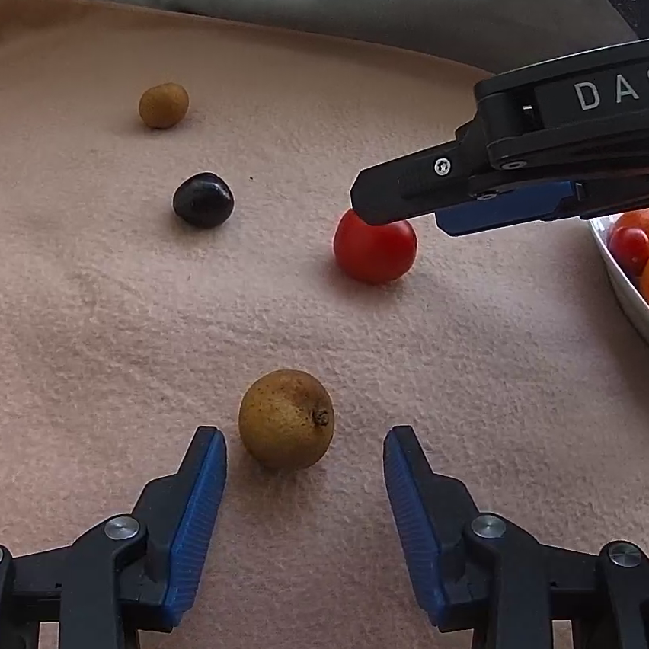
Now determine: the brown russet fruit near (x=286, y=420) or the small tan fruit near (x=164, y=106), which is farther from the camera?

The small tan fruit

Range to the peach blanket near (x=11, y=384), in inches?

4.9 in

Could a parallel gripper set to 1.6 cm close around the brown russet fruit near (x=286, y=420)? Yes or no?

No

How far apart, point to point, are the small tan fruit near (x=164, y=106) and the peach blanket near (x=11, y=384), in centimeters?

15.9 cm

